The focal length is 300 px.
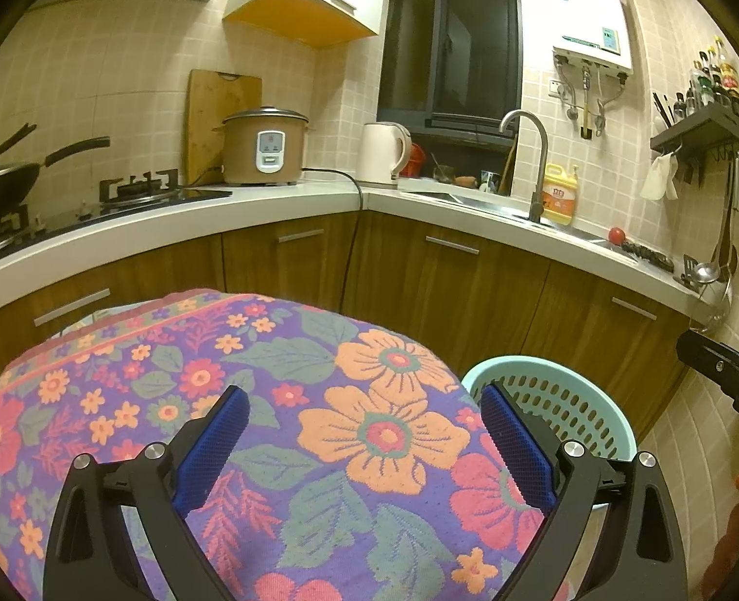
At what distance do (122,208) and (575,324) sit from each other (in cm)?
105.8

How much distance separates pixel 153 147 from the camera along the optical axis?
696 mm

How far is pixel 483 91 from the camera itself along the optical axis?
1038 mm

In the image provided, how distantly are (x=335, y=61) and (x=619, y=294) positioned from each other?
4.536ft

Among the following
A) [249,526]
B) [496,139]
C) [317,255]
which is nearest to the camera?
[249,526]

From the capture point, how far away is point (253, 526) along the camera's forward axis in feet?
0.42

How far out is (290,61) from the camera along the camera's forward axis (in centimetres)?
96.7

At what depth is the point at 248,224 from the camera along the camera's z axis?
515mm

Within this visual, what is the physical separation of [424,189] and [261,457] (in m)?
1.20

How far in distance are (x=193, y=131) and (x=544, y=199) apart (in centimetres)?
127.4

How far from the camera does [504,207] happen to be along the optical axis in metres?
1.06

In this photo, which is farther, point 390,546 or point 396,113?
point 396,113

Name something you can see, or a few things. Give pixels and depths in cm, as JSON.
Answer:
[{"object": "basket", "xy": [575, 406], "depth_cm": 37.0}, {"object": "flowered cloth", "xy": [317, 421], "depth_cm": 21.3}]

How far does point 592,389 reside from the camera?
0.35 m

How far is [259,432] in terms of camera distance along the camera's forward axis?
195 millimetres

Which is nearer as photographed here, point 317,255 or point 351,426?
point 351,426

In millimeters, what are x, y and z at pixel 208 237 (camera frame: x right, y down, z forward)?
(-284, -112, 465)

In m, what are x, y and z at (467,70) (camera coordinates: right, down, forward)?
(0.462, -1.077, 1.038)
